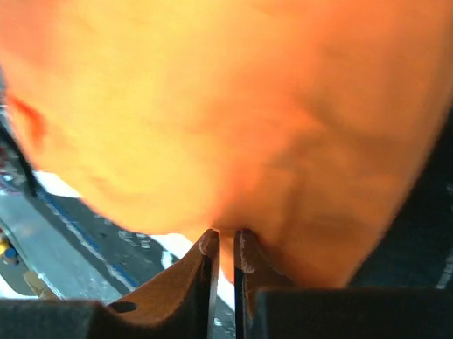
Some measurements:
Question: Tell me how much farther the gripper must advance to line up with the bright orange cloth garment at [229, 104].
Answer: Estimated 1.3 cm.

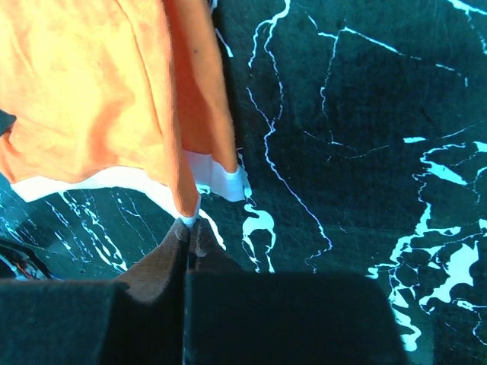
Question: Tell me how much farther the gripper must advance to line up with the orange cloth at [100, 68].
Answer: Estimated 5.4 cm.

